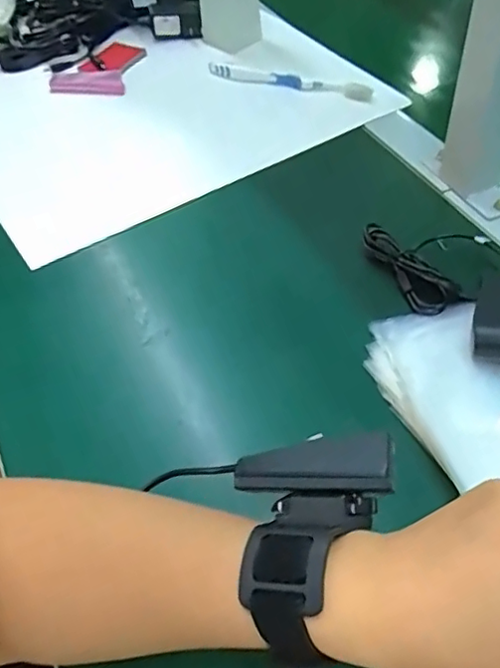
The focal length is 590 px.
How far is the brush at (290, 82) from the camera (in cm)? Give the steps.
Edge pixels: (209, 68), (372, 95)
Actual span across the view ≈ 18.3 cm
Span in pixels = √((372 − 209)² + (95 − 68)²) = 165 px
Depth = focal length × actual span / span in pixels = 590 × 18.3 / 165 = 65.4 cm
